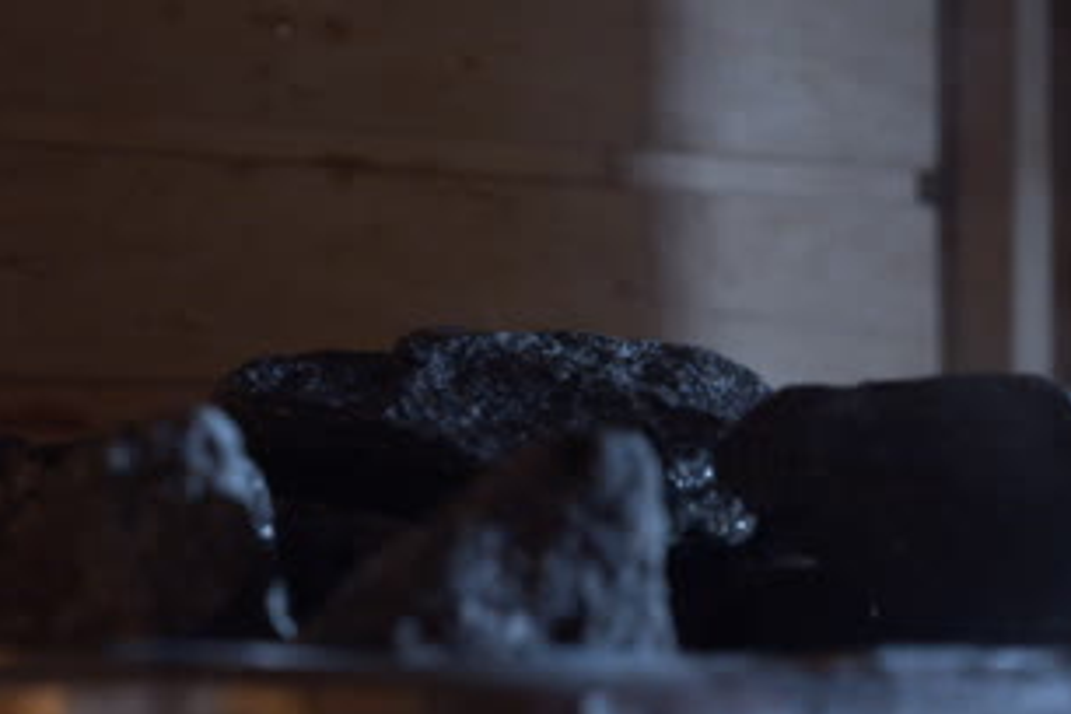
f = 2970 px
Estimate the distance from the camera to the dark rock seen at column 484, row 414.
[a] 184 centimeters [b] 90 centimeters [c] 373 centimeters
-> b
Find the depth of the spot at column 792, row 169.
[a] 26 centimeters [b] 57 centimeters [c] 122 centimeters [d] 262 centimeters
-> c
Tell me the distance between the camera and the spot at column 813, row 600.
[a] 151 centimeters [b] 268 centimeters [c] 85 centimeters
-> c
Please compare the spot at column 481, row 124 and the spot at column 372, row 404 and say which is nearer to the camera.
[a] the spot at column 481, row 124 [b] the spot at column 372, row 404
-> b
